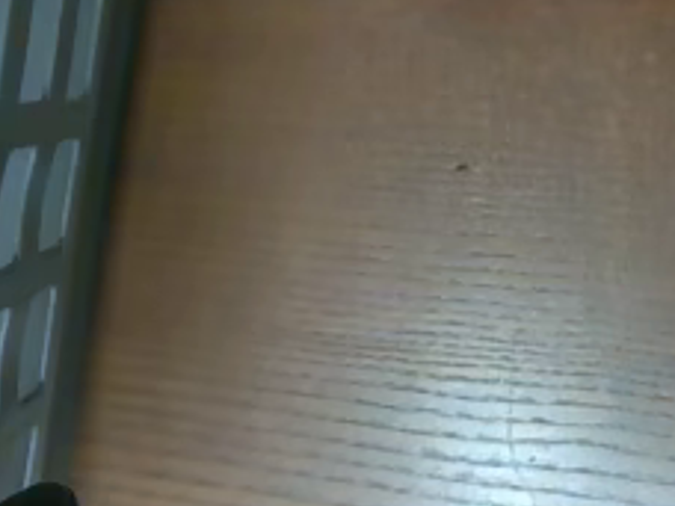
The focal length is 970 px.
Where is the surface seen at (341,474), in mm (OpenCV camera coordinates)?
(2, 65, 293)

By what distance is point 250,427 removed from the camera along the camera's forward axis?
0.298 meters

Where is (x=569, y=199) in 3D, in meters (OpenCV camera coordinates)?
(0.065, -0.015, 0.262)

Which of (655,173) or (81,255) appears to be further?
(81,255)

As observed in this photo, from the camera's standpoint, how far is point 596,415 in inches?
10.62

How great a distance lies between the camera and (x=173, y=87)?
0.944 ft

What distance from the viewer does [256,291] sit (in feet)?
0.955

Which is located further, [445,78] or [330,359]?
[330,359]

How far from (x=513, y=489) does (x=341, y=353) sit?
64 millimetres

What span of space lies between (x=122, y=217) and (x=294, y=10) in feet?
0.259

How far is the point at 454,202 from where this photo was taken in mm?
271

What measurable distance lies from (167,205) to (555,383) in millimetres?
123

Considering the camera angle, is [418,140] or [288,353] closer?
[418,140]

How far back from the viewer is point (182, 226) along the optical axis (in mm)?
294

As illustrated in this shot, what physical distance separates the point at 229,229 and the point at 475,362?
3.18 inches

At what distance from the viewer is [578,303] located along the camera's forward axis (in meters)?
0.266

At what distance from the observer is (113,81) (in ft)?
0.913

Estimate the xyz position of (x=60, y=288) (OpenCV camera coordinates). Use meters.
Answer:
(-0.070, 0.009, 0.270)

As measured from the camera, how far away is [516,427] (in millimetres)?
277

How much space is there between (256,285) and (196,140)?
0.045m
